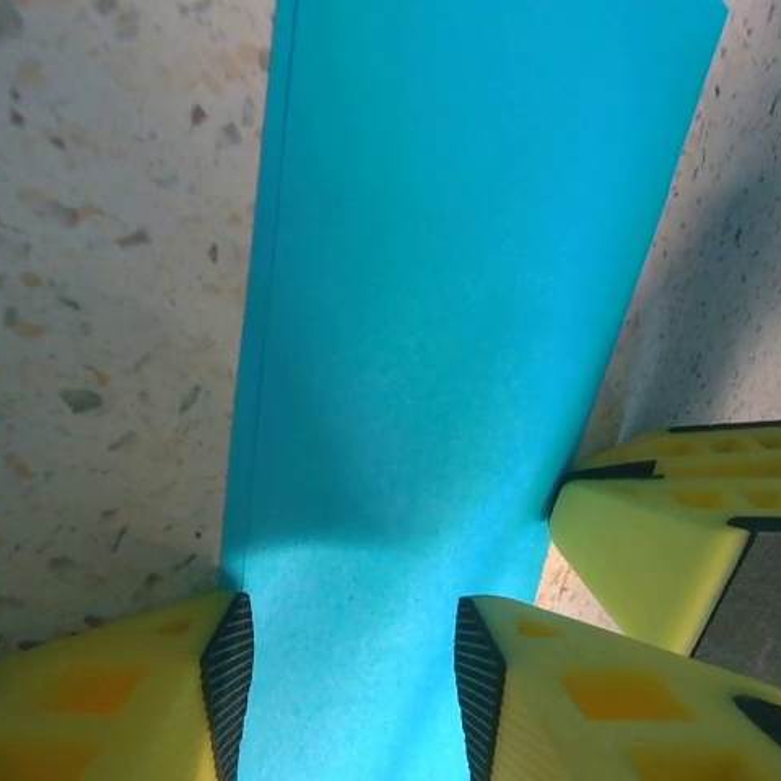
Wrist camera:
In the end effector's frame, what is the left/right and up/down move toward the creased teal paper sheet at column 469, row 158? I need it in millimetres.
The in-plane displacement from the gripper axis to the creased teal paper sheet at column 469, row 158 amounts to 16 mm right and 61 mm up.
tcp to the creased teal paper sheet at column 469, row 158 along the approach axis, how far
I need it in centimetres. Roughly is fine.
Ignoring sideways offset, the creased teal paper sheet at column 469, row 158 is ahead of the fingertips along the approach axis by 3 cm.
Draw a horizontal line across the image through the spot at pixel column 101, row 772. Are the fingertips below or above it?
In the image, the fingertips are above the spot at pixel column 101, row 772.
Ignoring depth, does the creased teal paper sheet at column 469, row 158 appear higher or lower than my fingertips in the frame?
The creased teal paper sheet at column 469, row 158 is higher in the frame.
